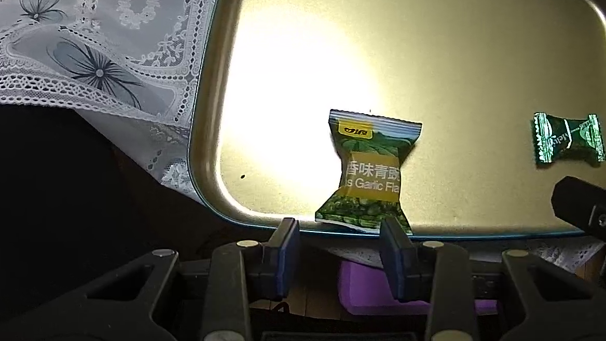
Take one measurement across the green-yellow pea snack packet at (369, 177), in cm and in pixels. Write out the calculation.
True size ≈ 6.5 cm
Edges: (362, 229), (378, 115)
Size in the image = √((378 - 362)² + (229 - 115)²) = 115 px
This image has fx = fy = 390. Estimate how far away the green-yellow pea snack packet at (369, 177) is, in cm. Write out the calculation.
Depth = focal length · true size / size in the image = 390 · 6.5 / 115 = 22.0 cm
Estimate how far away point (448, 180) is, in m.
0.227
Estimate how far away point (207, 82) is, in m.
0.217
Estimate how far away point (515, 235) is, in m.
0.193
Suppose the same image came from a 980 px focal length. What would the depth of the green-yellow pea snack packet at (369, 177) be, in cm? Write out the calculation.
Depth = focal length · true size / size in the image = 980 · 6.5 / 115 = 55.4 cm
